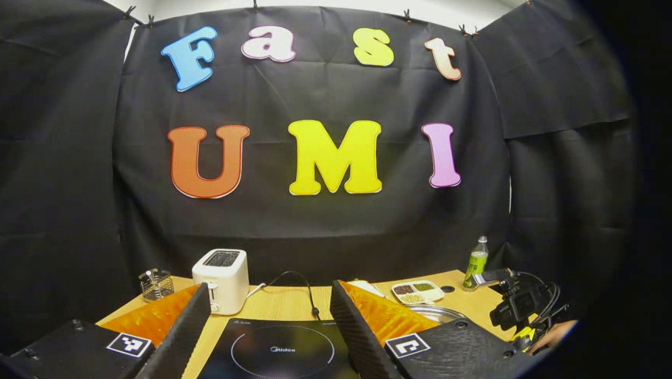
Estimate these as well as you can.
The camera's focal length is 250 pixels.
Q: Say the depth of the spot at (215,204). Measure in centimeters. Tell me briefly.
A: Measured from the camera, the spot at (215,204) is 82.7 centimeters away.
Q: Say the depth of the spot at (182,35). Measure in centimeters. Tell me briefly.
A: Measured from the camera, the spot at (182,35) is 75.5 centimeters away.
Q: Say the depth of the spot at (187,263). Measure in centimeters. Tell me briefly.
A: Measured from the camera, the spot at (187,263) is 79.5 centimeters away.
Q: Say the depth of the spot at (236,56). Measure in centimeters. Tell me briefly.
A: Measured from the camera, the spot at (236,56) is 83.1 centimeters away.
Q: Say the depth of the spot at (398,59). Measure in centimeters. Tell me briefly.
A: Measured from the camera, the spot at (398,59) is 99.7 centimeters away.
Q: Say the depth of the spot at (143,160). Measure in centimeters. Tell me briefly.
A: Measured from the camera, the spot at (143,160) is 73.9 centimeters away.
